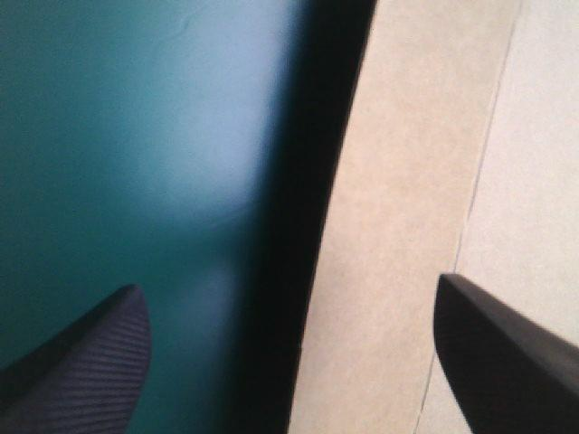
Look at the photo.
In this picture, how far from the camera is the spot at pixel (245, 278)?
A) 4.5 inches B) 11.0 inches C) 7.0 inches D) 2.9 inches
C)
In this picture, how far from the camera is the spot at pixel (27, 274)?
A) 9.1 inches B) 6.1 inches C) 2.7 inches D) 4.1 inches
B)
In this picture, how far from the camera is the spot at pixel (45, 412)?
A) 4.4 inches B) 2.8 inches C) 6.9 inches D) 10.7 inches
B)
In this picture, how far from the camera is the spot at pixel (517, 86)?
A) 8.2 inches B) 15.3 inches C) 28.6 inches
A)
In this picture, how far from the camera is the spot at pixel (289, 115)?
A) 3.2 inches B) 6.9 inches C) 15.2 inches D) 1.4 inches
B)
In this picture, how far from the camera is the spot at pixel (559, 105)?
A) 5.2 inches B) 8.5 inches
B)
